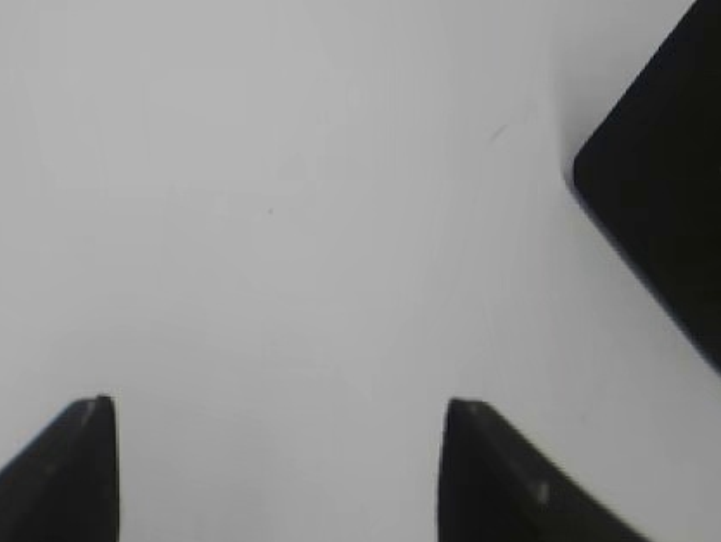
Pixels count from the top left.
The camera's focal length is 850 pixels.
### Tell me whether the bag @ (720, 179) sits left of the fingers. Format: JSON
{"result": false}

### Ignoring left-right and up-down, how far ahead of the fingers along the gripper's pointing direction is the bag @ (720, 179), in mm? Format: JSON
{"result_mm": 279}

